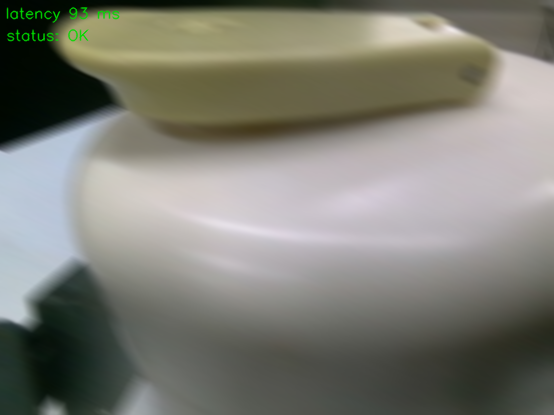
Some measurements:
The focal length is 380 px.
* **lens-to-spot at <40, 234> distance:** 10 inches
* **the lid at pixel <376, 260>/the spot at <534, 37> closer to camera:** the lid at pixel <376, 260>
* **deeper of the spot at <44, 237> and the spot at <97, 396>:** the spot at <44, 237>
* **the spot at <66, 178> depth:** 12 inches
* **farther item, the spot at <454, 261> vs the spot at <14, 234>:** the spot at <14, 234>
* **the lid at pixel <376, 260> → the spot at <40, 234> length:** 10 inches
